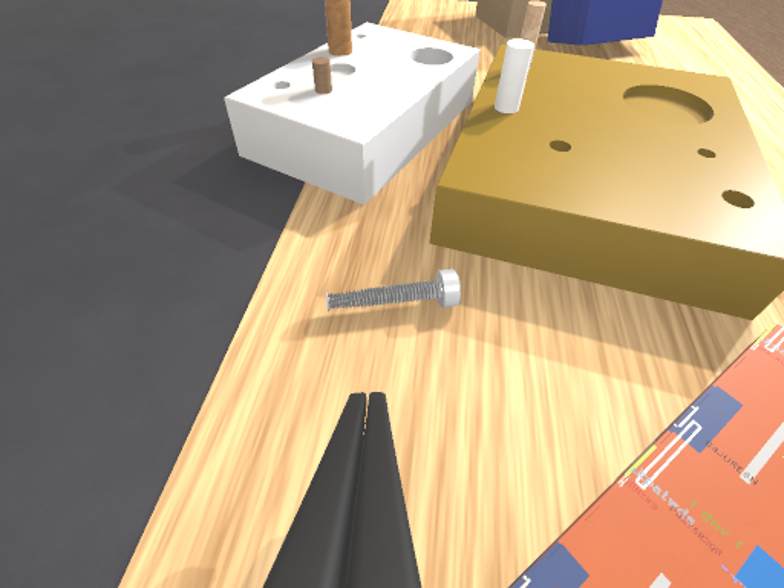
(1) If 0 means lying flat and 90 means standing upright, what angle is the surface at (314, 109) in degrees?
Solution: 0
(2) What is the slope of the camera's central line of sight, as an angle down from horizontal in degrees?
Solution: 49
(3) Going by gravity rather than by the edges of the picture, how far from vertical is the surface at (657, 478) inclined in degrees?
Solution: 90
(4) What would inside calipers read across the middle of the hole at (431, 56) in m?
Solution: 0.03
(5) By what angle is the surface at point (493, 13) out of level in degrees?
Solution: 90
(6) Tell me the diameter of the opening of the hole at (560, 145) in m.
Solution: 0.01
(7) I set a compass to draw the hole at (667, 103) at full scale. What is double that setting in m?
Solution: 0.05
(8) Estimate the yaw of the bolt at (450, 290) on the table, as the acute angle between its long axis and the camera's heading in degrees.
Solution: 79
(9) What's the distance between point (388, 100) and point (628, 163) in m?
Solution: 0.12
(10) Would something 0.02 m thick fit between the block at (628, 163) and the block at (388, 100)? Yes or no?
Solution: No.
